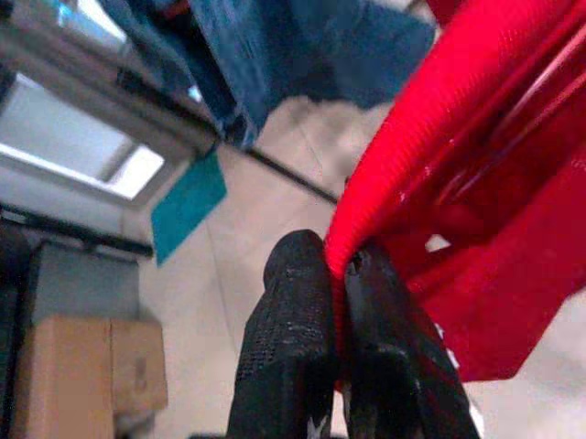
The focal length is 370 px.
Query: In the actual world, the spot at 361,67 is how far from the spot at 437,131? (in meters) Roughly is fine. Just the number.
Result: 0.50
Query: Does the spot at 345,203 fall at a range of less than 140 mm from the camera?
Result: Yes.
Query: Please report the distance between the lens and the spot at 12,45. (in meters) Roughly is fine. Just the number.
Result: 1.05
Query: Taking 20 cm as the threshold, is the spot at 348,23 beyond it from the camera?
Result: Yes.
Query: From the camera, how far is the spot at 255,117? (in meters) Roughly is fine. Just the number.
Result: 0.45
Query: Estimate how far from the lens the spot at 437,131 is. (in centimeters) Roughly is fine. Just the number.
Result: 7
